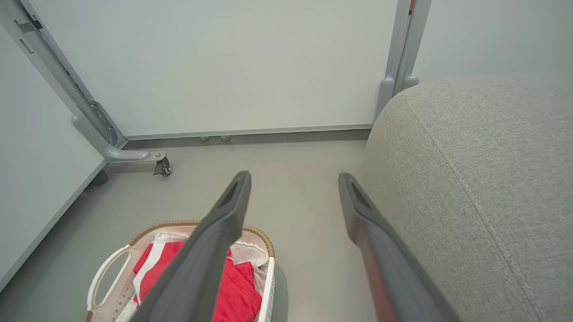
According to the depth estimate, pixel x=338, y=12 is 53 cm from the camera.
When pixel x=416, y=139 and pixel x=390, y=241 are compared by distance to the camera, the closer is pixel x=390, y=241.
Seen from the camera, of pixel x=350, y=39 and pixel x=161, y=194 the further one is pixel x=161, y=194.
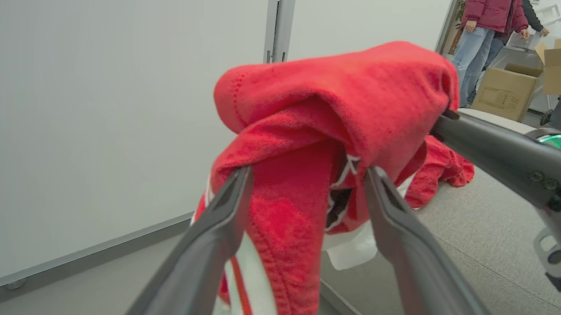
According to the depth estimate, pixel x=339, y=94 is 9 cm from the camera.
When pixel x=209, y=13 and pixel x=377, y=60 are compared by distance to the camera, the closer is pixel x=377, y=60.
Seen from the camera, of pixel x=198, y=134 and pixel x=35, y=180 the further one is pixel x=198, y=134.
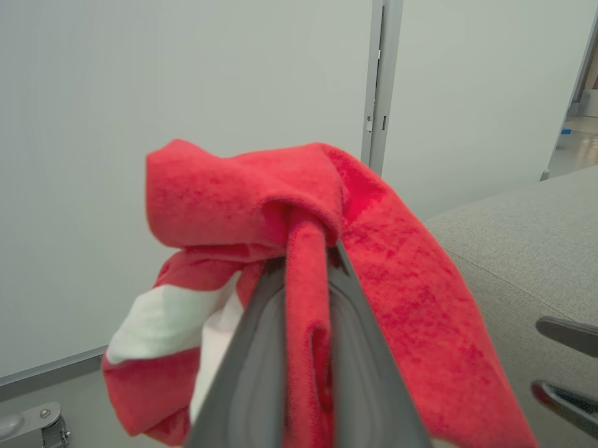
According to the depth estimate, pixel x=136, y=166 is 52 cm from the camera.
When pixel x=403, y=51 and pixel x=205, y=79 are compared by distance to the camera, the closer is pixel x=205, y=79.
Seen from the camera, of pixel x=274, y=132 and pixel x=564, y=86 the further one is pixel x=564, y=86.
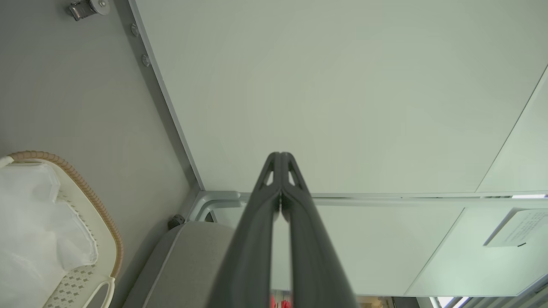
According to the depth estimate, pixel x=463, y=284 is 119 cm from the camera.
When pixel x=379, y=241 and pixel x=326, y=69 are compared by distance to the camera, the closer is pixel x=326, y=69.
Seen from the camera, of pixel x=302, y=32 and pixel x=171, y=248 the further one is pixel x=171, y=248.
